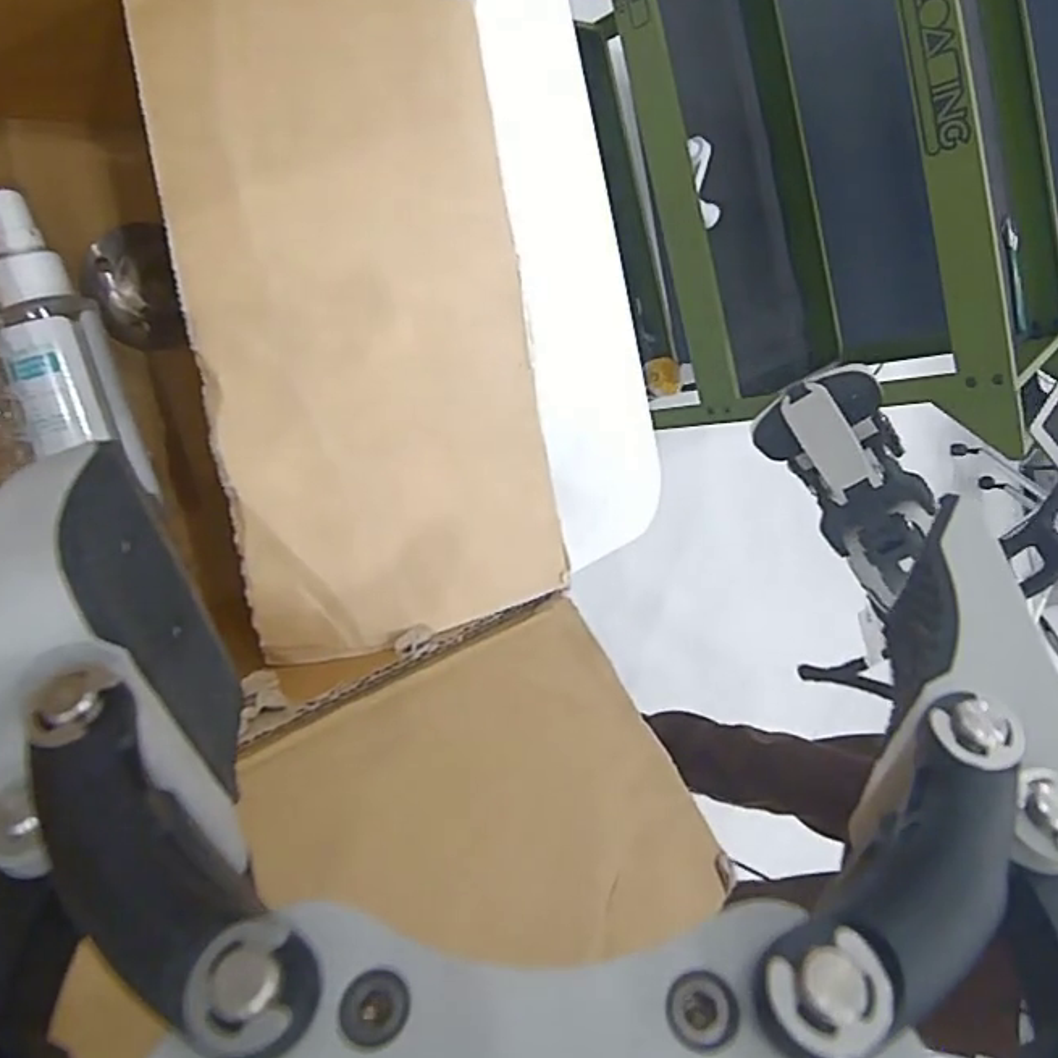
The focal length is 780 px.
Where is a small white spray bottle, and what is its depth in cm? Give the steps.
Location: (42, 349)
Opposite edges: (7, 369), (101, 335)
Size in pixels = sqrt((101 - 7)^2 + (369 - 335)^2) = 100 px
Actual size ≈ 3.4 cm
Depth = focal length * actual size / size in pixels = 780 * 3.4 / 100 = 26.5 cm
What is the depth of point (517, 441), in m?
0.30
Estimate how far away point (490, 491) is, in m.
0.29
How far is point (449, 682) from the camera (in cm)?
24.6
